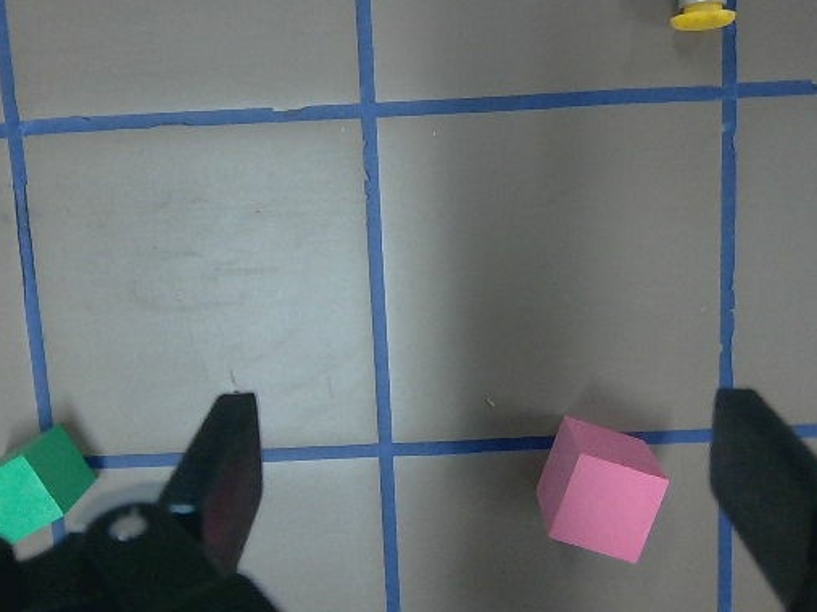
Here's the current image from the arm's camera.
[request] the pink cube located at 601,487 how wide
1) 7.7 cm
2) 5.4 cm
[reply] 1)
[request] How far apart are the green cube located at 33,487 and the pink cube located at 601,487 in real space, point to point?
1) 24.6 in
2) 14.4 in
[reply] 2)
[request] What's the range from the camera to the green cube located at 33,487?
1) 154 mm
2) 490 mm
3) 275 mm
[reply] 2)
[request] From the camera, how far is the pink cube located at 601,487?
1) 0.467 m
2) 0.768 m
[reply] 1)
